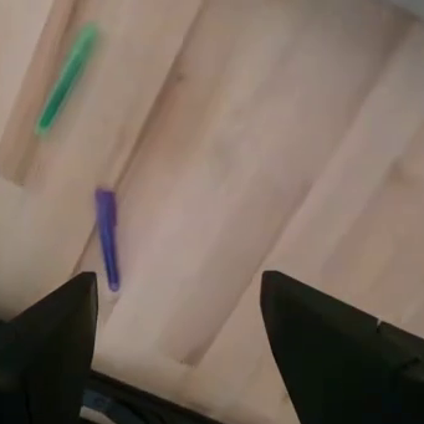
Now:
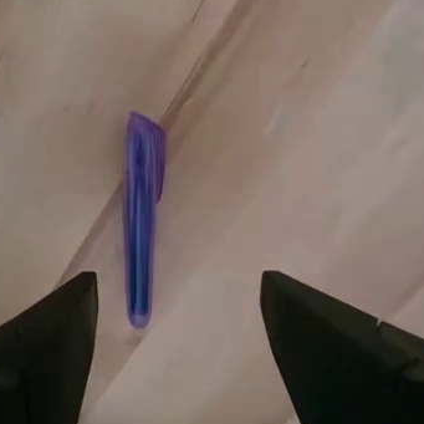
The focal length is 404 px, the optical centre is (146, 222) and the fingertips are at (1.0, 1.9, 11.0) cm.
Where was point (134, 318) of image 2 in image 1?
[112, 286]
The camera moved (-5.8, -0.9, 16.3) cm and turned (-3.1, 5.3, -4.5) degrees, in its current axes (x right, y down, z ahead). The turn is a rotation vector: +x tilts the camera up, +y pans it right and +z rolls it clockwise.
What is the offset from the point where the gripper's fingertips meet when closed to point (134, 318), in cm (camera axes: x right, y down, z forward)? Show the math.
Same point in image 1: (112, 286)
Lens distortion: small
Corrected for the turn = (112, 286) rotated by (3.1, -5.3, 4.5) degrees = (70, 260)
Disparity in x = 70 − 134 = -64 px
Pixels from centre = 70 − 146 = -76 px
Depth = (focal length × move right − pixels from centre × move ahead) / disparity = (404 × (-5.8) − (-76) × 16.3) / (-64) = (-2343.2 − (-1238.8)) / (-64) = -1104.4 / (-64) = 17.3 cm
Right of the camera = (x − centre x) × depth / focal length = (134 − 146) × 17.3 / 404 = -0.5 cm
Down from the camera = (y − centre y) × depth / focal length = (318 − 222) × 17.3 / 404 = 4.1 cm
From the fingertips = (right, down, depth) − fingertips = (-0.5, 4.1, 17.3) − (1.0, 1.9, 11.0) = (-1.5, 2.2, 6.3) cm
Between the fingers? no
